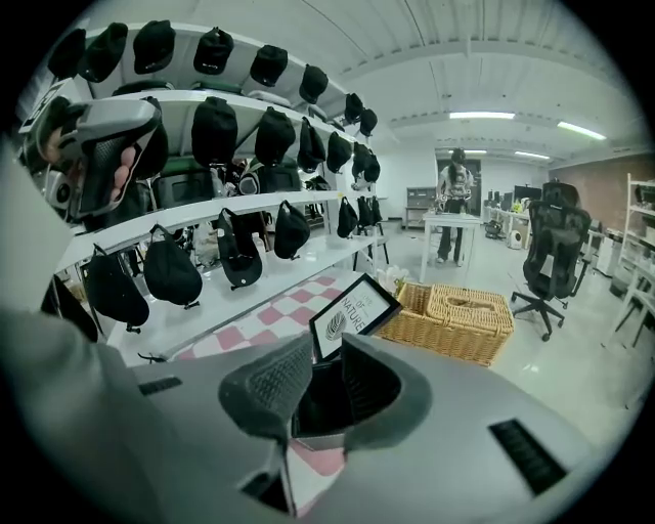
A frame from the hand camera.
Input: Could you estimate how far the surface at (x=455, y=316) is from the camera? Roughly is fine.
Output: about 0.22 m
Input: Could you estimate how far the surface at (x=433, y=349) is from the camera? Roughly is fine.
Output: about 0.25 m
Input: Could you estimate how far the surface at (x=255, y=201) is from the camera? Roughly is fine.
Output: about 0.54 m
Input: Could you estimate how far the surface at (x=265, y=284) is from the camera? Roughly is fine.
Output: about 0.70 m
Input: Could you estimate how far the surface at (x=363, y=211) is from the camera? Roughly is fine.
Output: about 1.11 m
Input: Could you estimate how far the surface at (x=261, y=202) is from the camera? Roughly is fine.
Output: about 0.56 m
